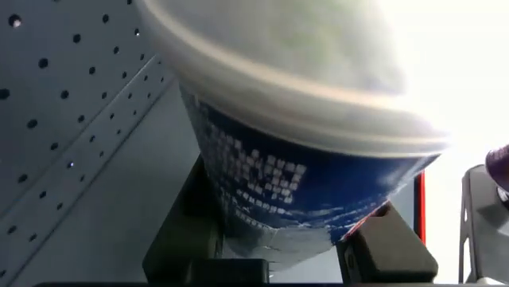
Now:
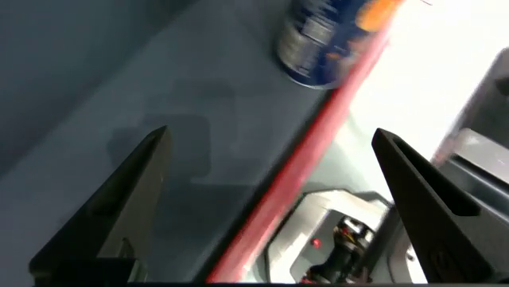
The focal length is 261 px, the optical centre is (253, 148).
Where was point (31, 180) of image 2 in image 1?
out of view
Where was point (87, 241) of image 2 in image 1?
on the gripper
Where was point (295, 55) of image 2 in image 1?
out of view
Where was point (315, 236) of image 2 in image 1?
out of view
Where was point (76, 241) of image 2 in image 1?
on the gripper
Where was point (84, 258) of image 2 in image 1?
on the gripper
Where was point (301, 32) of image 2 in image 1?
out of view
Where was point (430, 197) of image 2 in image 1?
on the gripper
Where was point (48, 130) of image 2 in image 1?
out of view
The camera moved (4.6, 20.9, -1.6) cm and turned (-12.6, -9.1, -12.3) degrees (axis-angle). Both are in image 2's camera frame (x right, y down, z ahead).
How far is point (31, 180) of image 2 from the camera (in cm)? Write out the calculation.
Same point in image 1: out of view, so can't triangulate
Depth ~ 17.0 cm
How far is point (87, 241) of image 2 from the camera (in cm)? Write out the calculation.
Same point in image 1: it moves with the camera, so can't triangulate
Depth ~ 6.7 cm
